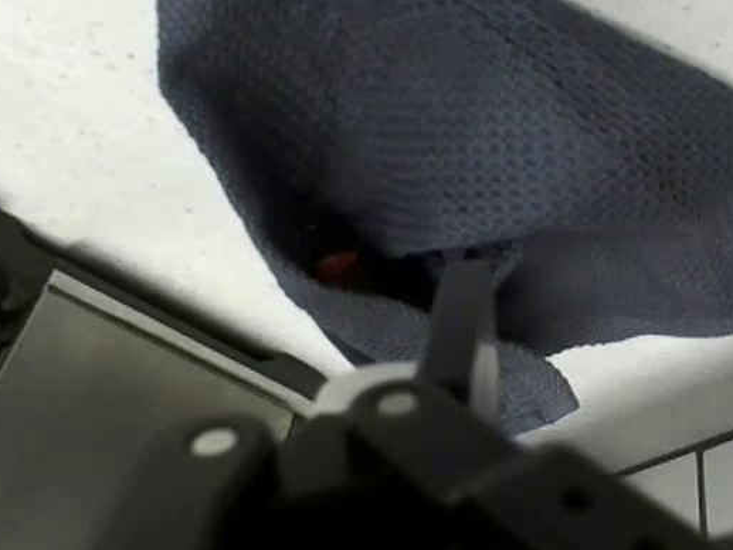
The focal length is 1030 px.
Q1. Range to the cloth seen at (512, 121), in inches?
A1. 13.0 inches

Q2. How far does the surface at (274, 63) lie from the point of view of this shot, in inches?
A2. 13.5 inches

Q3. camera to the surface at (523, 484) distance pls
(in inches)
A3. 3.7 inches

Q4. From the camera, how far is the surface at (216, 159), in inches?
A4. 12.8 inches

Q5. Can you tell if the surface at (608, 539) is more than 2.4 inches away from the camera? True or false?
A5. True

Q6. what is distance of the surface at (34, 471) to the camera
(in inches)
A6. 16.8 inches

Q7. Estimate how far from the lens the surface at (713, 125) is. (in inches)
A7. 13.0 inches

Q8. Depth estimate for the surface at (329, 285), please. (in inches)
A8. 14.1 inches

